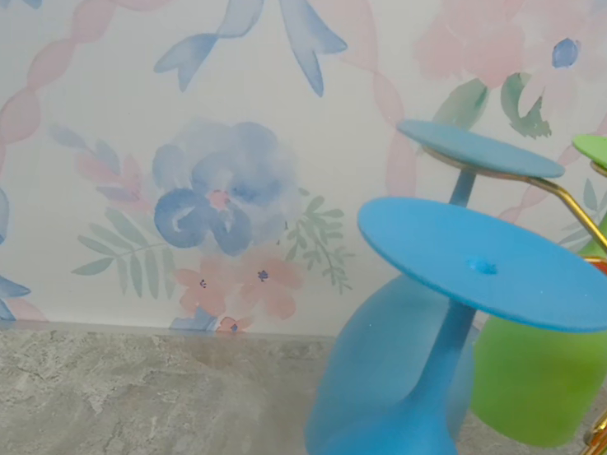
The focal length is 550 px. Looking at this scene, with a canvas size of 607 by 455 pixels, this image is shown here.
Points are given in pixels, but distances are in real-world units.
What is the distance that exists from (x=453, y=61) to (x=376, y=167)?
12.0 cm

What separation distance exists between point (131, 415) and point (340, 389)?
272mm

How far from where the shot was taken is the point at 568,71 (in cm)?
61.6

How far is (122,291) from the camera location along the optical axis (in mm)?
588

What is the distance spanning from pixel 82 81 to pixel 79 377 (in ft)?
0.811

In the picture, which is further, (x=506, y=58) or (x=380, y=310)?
(x=506, y=58)

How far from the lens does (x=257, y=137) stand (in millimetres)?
561

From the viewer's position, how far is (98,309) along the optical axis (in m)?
0.589

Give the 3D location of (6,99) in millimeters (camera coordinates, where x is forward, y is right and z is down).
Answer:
(491, -257, -99)

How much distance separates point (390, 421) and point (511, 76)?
50.3cm

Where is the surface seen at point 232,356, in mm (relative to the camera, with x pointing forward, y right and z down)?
(574, -76, 132)

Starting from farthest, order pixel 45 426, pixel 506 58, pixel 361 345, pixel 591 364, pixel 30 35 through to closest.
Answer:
1. pixel 506 58
2. pixel 30 35
3. pixel 45 426
4. pixel 591 364
5. pixel 361 345

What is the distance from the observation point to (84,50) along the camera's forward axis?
0.493m

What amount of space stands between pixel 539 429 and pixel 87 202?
0.436 m

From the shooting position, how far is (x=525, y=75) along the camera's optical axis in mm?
606

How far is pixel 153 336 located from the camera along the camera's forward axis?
574mm

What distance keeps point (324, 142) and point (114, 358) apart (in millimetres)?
293

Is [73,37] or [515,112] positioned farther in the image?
[515,112]

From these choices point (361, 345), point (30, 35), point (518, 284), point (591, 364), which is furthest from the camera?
point (30, 35)

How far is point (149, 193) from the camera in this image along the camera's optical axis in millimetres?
555

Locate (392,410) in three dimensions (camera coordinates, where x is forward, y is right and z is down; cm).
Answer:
(18.2, 3.0, 5.9)

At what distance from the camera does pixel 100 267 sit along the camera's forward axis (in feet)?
1.875

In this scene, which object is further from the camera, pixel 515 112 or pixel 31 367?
pixel 515 112
